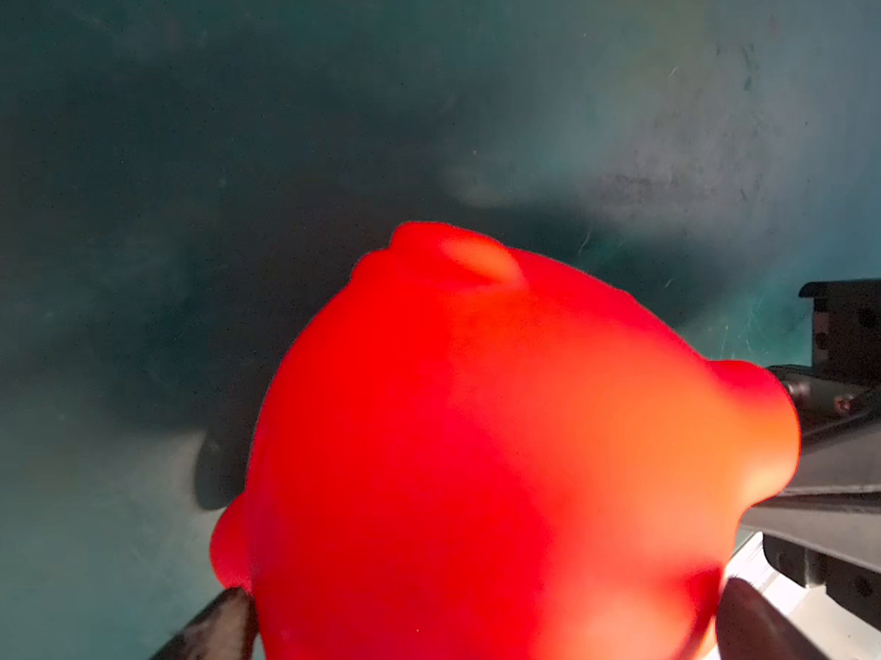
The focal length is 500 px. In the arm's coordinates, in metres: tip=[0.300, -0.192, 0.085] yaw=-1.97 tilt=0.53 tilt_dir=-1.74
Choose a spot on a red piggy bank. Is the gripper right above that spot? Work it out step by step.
Red piggy bank: at (513, 468)
Where the gripper would land: (484, 570)
Offset right in the image ≈ 0.003 m
Offset up in the image ≈ 0.026 m
Image right, in the arm's axes = (cos(yaw), sin(yaw)) = (cos(-1.97), sin(-1.97)) = (-0.389, -0.921)
Image up, in the arm's axes = (-sin(yaw), cos(yaw)) = (0.921, -0.389)
Move = offset right * image right + offset up * image up = 0.003 * (-0.389, -0.921) + 0.026 * (0.921, -0.389) = (0.023, -0.013) m
Goal = tip + move = (0.300, -0.192) + (0.023, -0.013) = (0.323, -0.205) m
Distance to move = sqrt(0.023^2 + (-0.013)^2) = 0.026 m
Lined up (within 0.02 m)? 0.026 >= 0.02, so no
